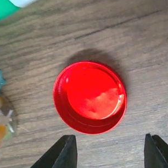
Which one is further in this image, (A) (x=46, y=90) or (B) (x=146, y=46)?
(A) (x=46, y=90)

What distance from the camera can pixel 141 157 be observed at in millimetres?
195

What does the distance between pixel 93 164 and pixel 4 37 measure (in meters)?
0.15

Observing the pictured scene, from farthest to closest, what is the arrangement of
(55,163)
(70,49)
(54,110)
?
1. (54,110)
2. (70,49)
3. (55,163)

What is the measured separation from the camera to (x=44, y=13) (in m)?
0.19

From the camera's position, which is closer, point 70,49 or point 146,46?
point 146,46

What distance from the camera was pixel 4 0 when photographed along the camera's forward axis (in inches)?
6.17

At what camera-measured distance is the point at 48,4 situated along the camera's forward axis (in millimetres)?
187

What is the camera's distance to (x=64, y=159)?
0.08 m

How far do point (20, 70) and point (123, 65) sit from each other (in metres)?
0.10

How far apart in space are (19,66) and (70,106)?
0.206 ft

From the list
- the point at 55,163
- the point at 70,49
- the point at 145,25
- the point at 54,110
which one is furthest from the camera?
the point at 54,110

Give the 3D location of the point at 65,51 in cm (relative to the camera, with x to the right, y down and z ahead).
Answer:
(-1.6, -2.9, 19.3)

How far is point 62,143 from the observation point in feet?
0.28

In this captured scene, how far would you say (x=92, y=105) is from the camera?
0.20 m

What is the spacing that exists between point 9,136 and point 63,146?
0.16 metres

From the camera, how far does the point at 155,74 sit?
172mm

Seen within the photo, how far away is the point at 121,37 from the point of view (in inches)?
6.85

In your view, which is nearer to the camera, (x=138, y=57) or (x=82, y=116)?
(x=138, y=57)

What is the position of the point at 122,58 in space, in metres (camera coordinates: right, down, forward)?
(0.033, -0.021, 0.178)

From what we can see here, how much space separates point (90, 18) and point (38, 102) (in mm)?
96

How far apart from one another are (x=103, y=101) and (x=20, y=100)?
0.09m

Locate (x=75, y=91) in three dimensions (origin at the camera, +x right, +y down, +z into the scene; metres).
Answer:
(-0.007, 0.007, 0.199)
